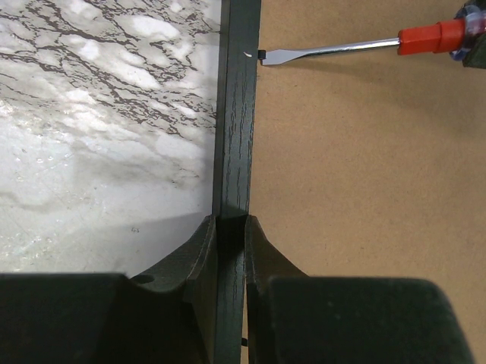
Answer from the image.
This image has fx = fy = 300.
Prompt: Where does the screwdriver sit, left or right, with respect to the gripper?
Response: The screwdriver lies to the gripper's right.

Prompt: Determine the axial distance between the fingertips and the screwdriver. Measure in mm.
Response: In the gripper's forward direction, the gap from the tips to the screwdriver measures 40 millimetres.

